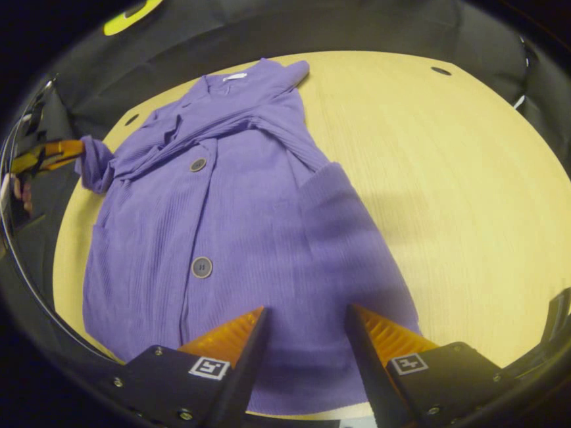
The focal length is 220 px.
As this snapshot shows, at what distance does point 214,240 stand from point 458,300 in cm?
21.1

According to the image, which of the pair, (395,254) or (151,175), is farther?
(151,175)

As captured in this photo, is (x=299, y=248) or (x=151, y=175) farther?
(x=151, y=175)

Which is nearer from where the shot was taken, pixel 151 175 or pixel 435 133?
pixel 435 133

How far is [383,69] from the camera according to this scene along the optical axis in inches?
11.93

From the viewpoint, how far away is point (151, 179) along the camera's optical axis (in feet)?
0.772

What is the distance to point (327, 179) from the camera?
0.452 feet

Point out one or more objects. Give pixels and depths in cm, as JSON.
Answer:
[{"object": "table", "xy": [474, 175], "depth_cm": 15.2}, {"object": "cardigan", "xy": [224, 221], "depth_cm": 18.1}]

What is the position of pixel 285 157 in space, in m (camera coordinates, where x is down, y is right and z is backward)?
(-0.063, 0.000, -0.200)

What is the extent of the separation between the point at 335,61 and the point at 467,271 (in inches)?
20.06

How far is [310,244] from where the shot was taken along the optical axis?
0.488ft

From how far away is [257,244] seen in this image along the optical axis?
163 millimetres

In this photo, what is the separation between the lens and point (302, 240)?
156 mm

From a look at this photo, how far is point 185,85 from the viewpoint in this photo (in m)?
0.468

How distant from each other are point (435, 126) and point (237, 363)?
1.042ft

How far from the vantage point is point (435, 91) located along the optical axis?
0.242m

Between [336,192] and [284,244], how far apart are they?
59mm

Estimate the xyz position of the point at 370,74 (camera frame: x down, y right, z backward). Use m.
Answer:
(-0.299, 0.149, -0.289)
